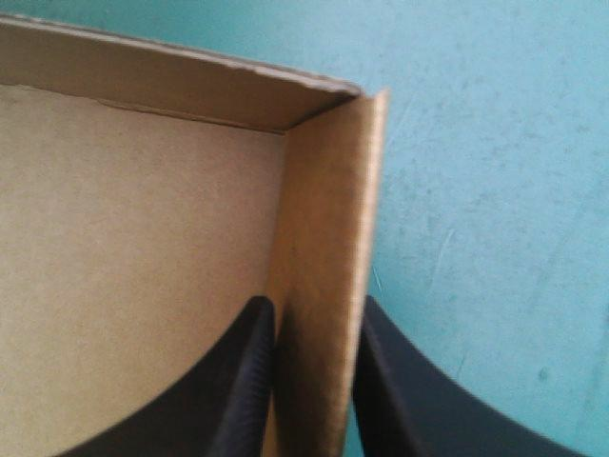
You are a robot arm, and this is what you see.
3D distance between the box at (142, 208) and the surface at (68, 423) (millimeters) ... 85
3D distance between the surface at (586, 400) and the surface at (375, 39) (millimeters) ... 171
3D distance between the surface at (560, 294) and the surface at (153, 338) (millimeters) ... 162
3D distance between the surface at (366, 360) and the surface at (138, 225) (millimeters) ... 110
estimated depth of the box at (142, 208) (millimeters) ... 174
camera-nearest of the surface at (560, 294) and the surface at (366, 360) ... surface at (366, 360)
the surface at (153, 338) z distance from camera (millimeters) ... 176
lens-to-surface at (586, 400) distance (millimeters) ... 192
